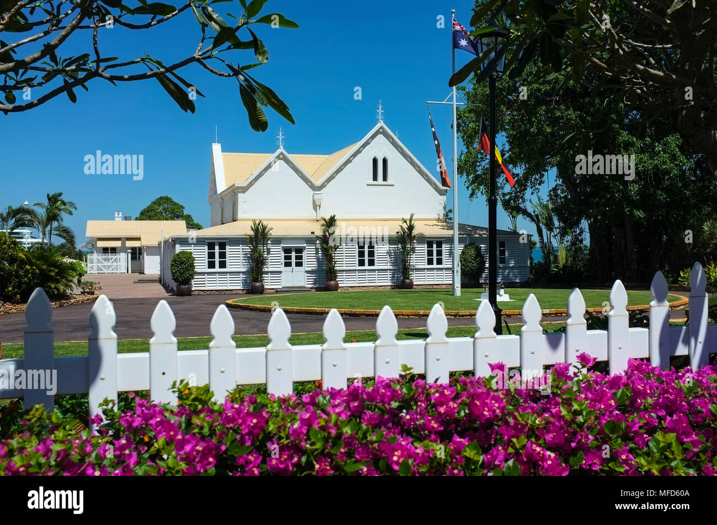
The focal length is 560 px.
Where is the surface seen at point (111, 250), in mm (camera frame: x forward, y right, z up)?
(56188, -24569, 1153)

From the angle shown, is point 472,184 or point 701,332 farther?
point 472,184

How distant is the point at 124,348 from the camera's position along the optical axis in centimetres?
888

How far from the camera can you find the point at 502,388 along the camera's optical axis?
3727 mm

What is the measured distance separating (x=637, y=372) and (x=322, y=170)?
1325 inches

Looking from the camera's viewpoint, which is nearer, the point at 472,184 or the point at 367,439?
the point at 367,439

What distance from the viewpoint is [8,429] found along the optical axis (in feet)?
11.3

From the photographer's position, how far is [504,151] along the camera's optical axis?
31703 mm

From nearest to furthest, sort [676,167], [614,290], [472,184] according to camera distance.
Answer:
[614,290]
[676,167]
[472,184]

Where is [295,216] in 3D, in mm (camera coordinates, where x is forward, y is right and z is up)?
(33469, -3712, 2714)

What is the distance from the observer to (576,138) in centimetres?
777

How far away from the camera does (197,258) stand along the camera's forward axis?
28.6 metres

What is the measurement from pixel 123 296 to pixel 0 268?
6516mm

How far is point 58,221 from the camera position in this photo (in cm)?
5028

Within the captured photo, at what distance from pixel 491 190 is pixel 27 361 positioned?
678cm

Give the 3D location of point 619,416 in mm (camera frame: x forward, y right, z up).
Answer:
(2953, 1366, -805)

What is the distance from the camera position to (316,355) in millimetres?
3703

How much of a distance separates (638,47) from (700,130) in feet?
5.22

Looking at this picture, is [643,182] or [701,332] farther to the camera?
[643,182]

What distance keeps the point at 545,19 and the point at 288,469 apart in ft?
10.1

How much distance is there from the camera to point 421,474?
8.27 ft

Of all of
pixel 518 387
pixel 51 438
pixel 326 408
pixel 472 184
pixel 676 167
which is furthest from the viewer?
pixel 472 184

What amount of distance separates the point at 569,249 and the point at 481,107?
11.9 meters
